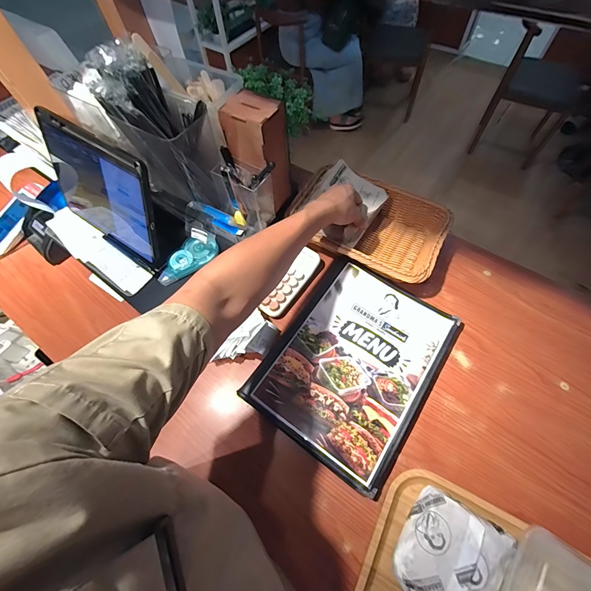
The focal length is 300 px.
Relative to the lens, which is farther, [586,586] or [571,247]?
[571,247]

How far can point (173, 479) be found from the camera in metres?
0.208

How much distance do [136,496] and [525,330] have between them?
602 mm

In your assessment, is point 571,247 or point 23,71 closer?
point 23,71

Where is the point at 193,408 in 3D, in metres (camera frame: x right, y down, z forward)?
(-0.170, 0.188, 0.500)

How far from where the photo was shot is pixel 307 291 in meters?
0.591

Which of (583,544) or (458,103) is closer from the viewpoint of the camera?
(583,544)

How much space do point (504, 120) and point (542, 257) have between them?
3.784 ft

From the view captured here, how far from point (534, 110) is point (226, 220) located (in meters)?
2.617

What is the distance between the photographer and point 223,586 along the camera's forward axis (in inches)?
9.09

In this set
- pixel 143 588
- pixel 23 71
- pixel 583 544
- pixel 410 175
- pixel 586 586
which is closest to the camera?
pixel 143 588

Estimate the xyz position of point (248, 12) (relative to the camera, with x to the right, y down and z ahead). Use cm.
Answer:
(-29.6, -177.1, 188.5)

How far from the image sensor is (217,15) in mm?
1802

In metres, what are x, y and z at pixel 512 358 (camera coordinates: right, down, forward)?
(0.363, 0.105, 0.504)

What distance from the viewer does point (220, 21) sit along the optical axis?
184.1cm

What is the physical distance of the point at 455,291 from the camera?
0.567 m

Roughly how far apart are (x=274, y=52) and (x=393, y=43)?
824 millimetres

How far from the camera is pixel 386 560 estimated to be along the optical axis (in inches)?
15.10

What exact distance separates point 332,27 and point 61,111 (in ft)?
5.958

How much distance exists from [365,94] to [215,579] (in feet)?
9.112

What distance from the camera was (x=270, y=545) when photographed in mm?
403

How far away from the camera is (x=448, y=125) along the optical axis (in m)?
2.151

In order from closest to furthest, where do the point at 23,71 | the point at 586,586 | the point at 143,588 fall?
1. the point at 143,588
2. the point at 586,586
3. the point at 23,71
